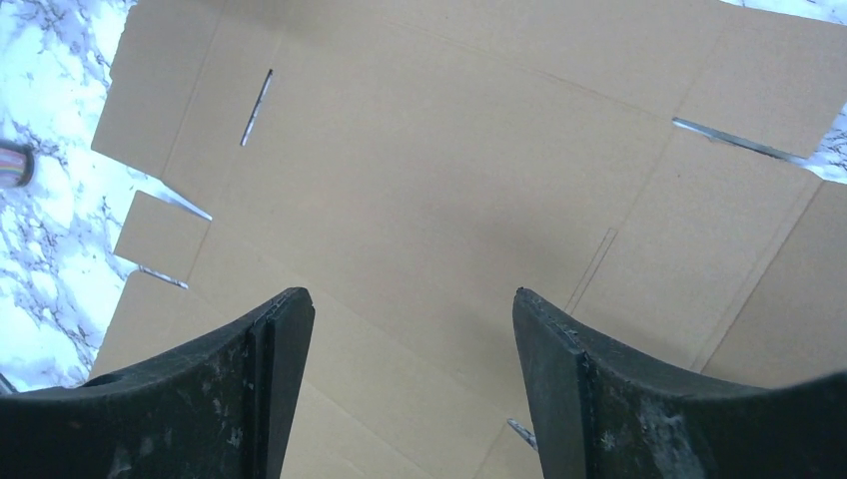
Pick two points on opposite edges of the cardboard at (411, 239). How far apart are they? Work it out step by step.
True size ≈ 46.4 cm
Endpoints: (120, 239), (790, 239)
Size in pixels = 790 - 120 = 670 px
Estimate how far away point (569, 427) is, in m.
0.090
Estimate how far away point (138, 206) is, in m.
0.362
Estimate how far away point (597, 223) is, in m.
0.233
